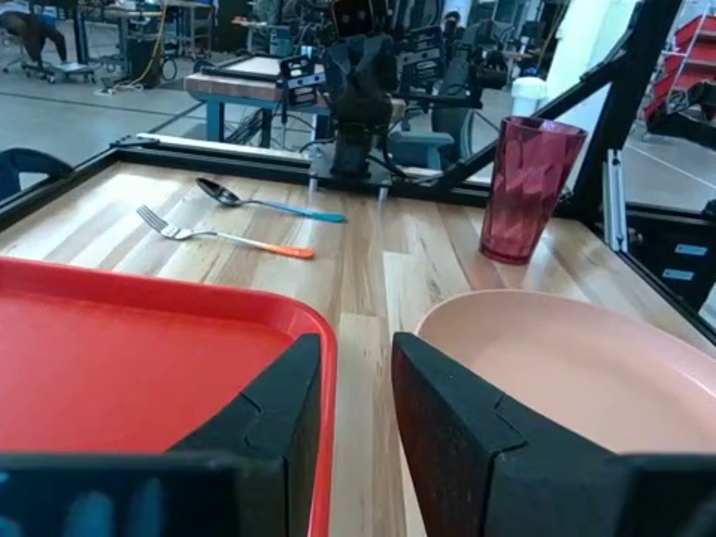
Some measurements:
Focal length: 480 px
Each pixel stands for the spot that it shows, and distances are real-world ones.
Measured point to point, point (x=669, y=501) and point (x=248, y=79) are 191cm apart.
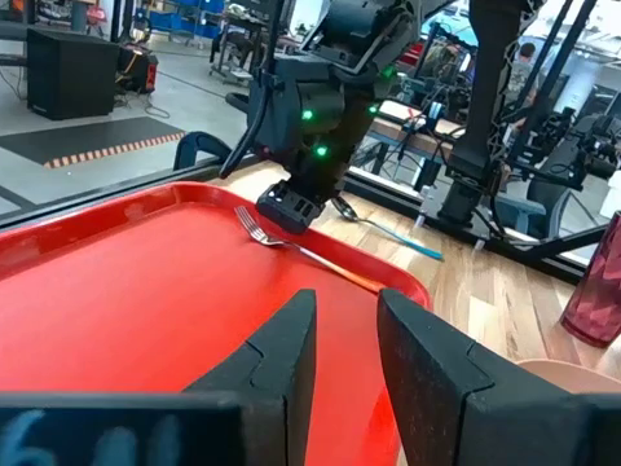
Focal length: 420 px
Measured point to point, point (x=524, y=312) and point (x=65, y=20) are 433cm apart.
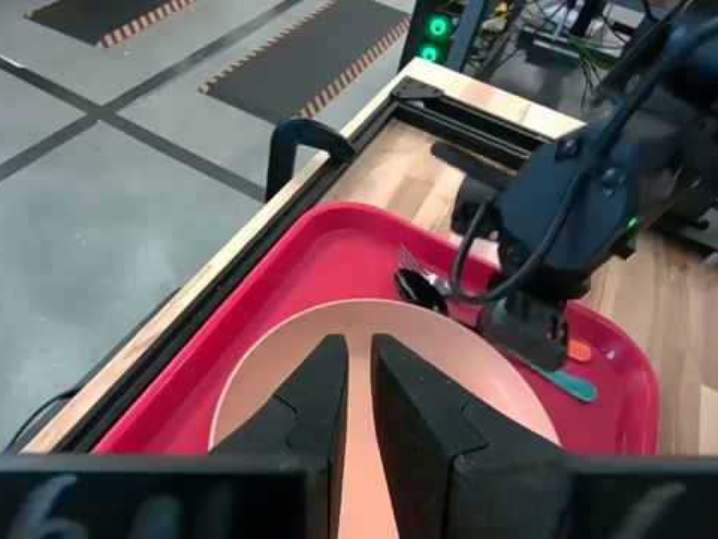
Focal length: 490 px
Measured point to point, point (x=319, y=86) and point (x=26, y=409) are 180cm apart.
